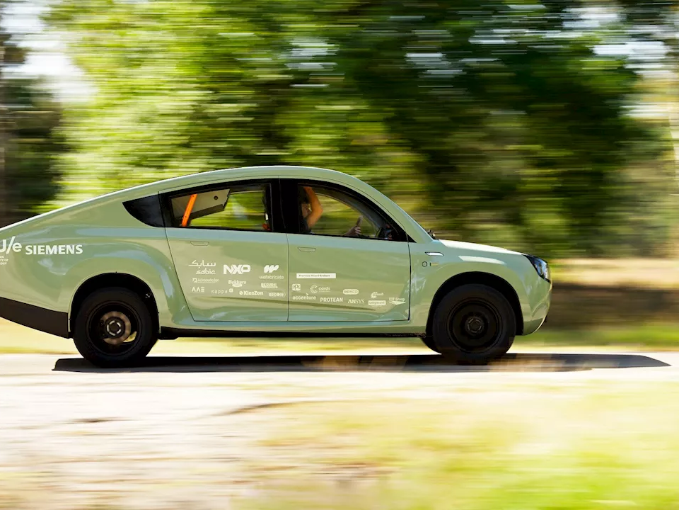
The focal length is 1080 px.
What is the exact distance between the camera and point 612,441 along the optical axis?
18.7 ft

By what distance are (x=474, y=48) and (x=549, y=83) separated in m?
1.10

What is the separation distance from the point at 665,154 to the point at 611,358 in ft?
21.4

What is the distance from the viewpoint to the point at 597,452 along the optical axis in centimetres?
544

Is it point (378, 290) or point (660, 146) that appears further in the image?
point (660, 146)

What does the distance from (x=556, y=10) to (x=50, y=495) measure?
1068cm

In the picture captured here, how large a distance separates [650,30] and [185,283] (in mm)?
8557

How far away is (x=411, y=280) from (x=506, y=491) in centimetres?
421

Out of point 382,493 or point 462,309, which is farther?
point 462,309

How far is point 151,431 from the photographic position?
600cm

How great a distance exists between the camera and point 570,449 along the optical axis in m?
5.51

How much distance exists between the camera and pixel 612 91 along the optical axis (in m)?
13.9

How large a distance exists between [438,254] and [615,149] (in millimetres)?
6252

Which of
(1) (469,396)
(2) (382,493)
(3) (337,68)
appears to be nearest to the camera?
(2) (382,493)

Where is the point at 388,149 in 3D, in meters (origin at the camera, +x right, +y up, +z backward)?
(0.62, 1.33, -13.56)

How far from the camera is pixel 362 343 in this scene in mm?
11254

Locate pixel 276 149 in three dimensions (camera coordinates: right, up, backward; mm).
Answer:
(-801, 1328, -13588)

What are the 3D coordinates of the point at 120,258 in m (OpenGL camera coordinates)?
(-1.77, -0.03, -8.63)

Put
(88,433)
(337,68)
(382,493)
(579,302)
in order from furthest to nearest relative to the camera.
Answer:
(579,302), (337,68), (88,433), (382,493)

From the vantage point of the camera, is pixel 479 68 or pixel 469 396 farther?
pixel 479 68

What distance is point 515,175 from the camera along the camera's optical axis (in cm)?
1397

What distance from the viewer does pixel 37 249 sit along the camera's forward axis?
8.61 metres

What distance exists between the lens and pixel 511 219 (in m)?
14.1
